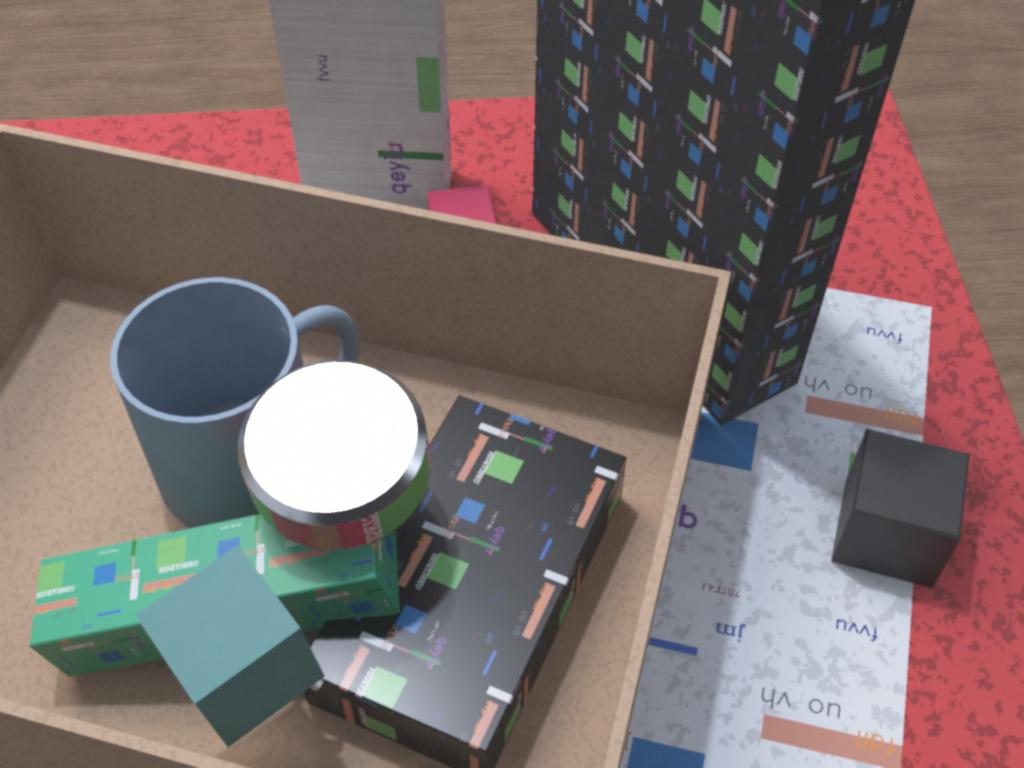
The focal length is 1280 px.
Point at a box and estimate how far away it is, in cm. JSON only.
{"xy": [474, 587], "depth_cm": 61.1}
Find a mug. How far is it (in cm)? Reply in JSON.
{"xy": [207, 374], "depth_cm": 69.5}
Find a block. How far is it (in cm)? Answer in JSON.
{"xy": [232, 645], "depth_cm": 51.1}
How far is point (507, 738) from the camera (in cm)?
60.4
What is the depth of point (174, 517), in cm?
68.0
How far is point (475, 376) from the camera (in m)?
0.737
